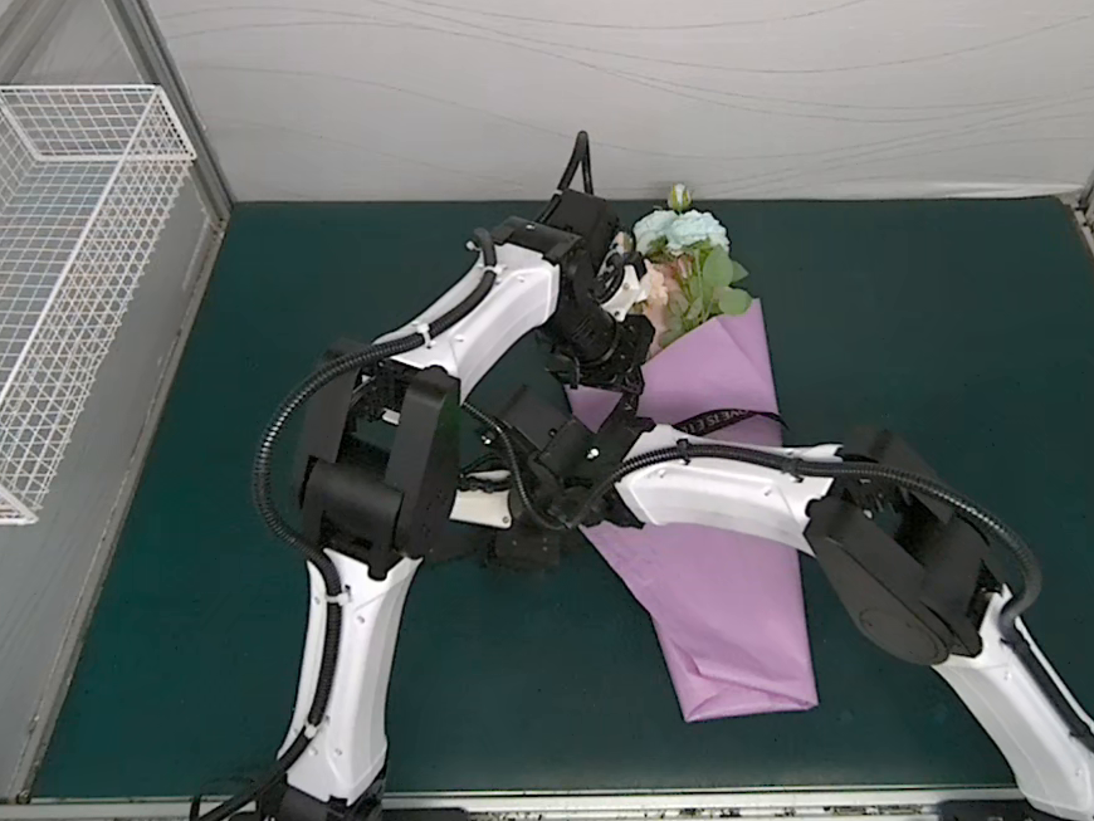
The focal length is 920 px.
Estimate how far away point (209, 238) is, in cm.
123.5
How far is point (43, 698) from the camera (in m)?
0.877
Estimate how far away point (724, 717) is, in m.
0.824
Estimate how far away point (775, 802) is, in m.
0.788
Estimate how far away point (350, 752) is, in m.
0.638
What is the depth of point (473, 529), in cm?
83.5
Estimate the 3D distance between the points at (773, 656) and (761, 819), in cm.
13.0
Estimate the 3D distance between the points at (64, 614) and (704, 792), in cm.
65.4
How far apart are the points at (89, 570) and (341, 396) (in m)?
0.584
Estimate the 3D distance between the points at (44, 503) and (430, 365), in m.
0.280
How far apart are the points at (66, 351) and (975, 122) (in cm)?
104.1
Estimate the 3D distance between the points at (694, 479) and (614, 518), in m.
0.077
